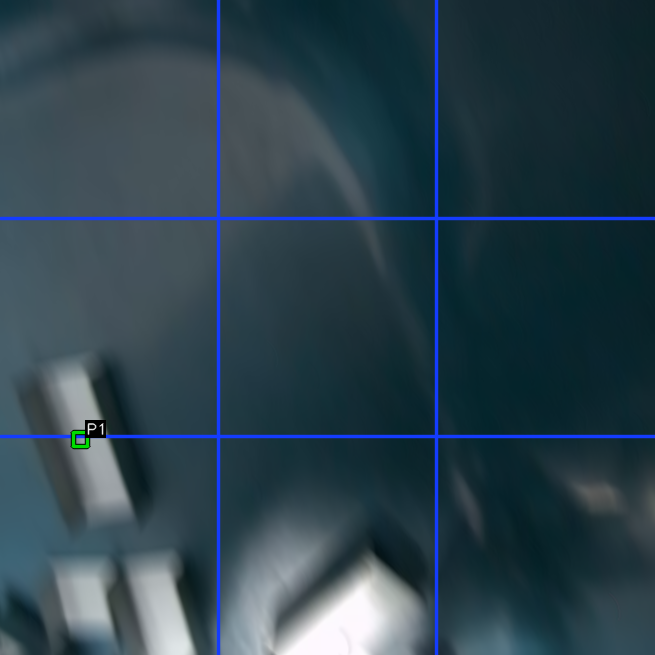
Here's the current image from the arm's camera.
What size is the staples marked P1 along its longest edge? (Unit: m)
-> 0.026m.
